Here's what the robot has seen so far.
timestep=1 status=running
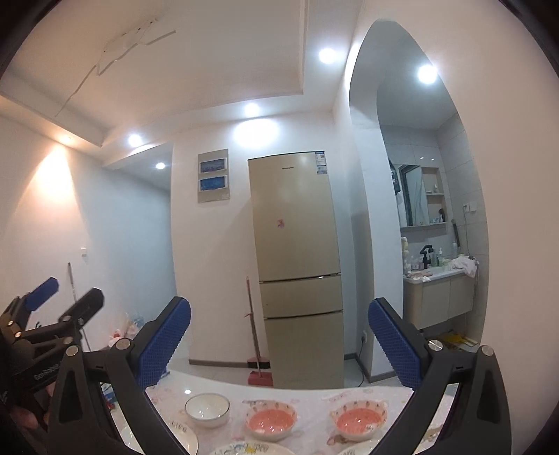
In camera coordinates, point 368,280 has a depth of 1.49 m.
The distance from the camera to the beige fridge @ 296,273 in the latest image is 1.32 m.
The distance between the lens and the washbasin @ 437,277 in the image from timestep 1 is 1.29 m.
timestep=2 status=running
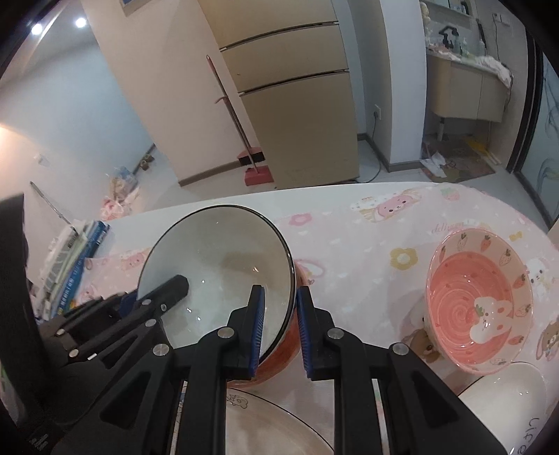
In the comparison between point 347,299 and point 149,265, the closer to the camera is point 149,265.
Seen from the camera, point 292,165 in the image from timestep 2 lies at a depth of 1.17 m.
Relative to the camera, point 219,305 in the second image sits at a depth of 0.15 m.
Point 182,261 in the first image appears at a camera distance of 1.91 m.
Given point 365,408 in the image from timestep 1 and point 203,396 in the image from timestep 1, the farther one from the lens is point 203,396 in the image from timestep 1.
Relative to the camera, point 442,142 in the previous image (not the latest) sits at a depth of 1.69 m.
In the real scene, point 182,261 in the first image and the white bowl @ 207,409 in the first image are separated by 1.68 m, point to point.
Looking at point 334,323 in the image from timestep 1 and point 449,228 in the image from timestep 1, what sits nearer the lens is point 334,323 in the image from timestep 1.
